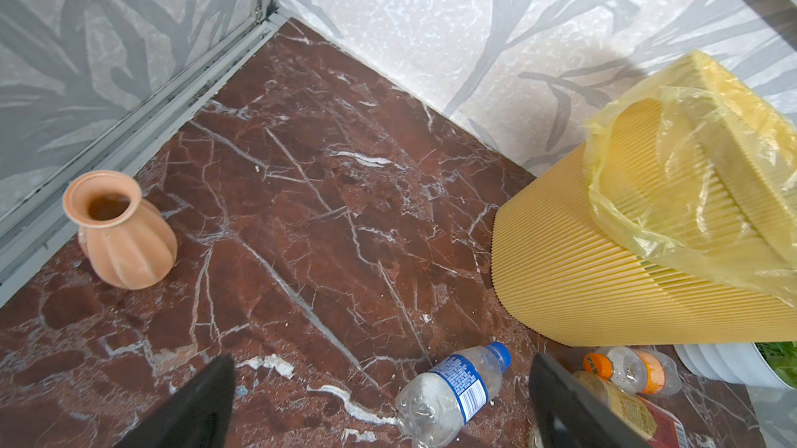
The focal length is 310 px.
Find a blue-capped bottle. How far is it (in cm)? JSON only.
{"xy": [445, 396], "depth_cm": 30.7}
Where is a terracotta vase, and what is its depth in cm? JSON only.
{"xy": [125, 236], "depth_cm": 21.2}
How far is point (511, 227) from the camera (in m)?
0.467
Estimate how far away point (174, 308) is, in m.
0.292
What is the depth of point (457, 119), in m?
0.620
